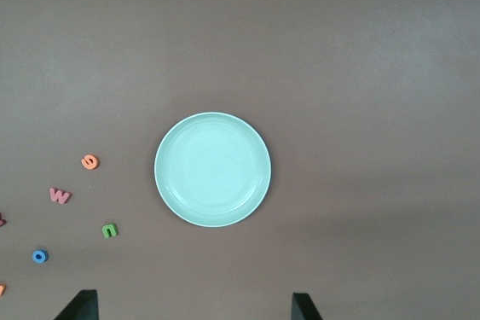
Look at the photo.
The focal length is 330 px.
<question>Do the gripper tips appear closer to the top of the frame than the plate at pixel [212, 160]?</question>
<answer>No.</answer>
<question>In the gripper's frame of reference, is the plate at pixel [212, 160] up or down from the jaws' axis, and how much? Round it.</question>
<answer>You'd move 4 cm up.</answer>
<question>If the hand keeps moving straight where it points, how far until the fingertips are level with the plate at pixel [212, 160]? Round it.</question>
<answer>42 cm or so.</answer>
